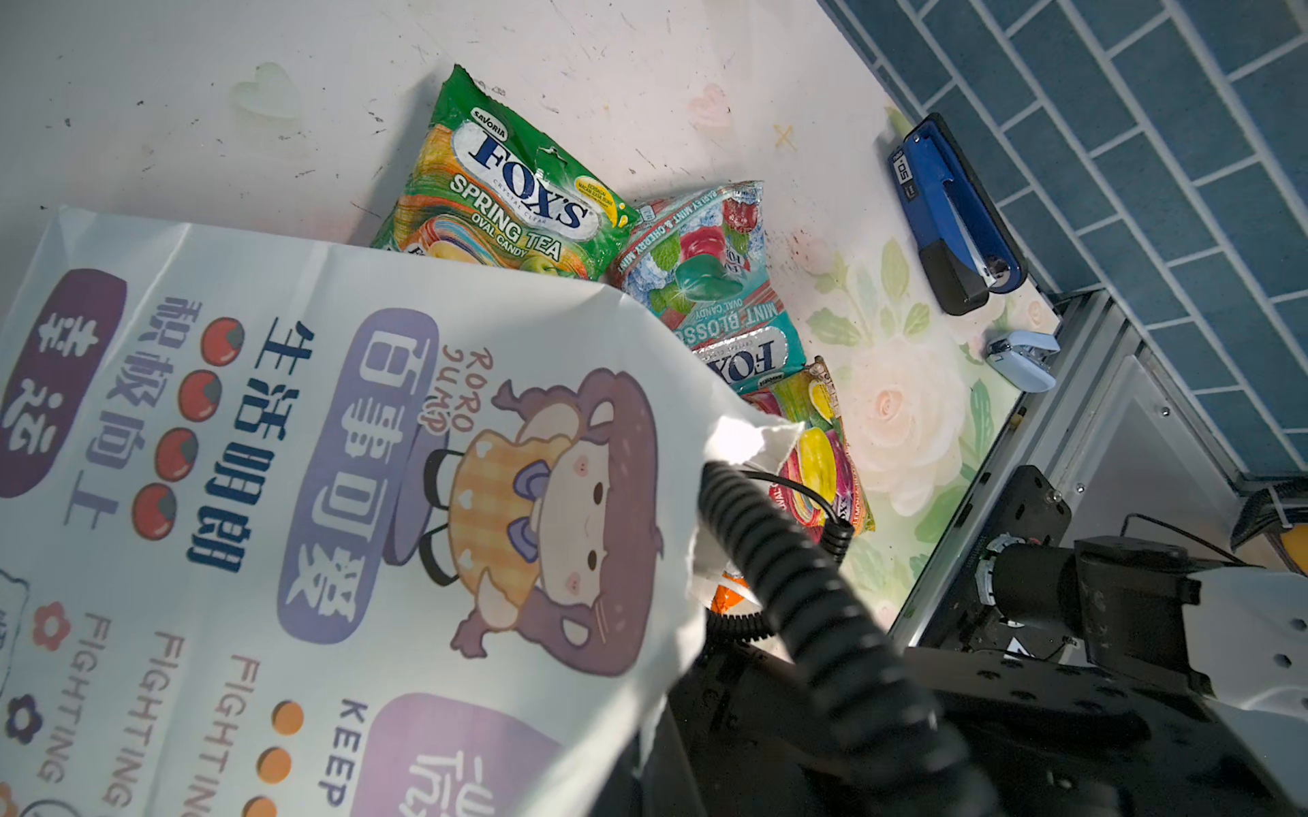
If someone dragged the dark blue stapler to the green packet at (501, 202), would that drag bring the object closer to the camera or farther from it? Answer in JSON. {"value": "closer"}
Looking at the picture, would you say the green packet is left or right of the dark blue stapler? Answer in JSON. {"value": "left"}
